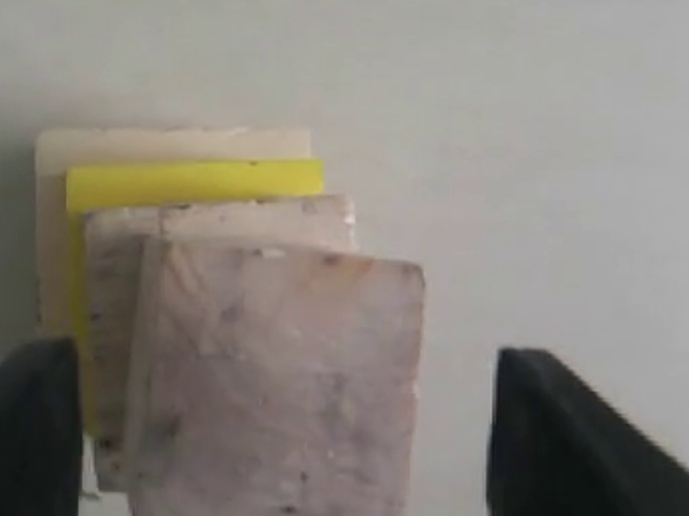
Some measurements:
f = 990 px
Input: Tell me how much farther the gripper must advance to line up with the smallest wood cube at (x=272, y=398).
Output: about 16 millimeters
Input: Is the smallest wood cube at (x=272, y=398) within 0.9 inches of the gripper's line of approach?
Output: yep
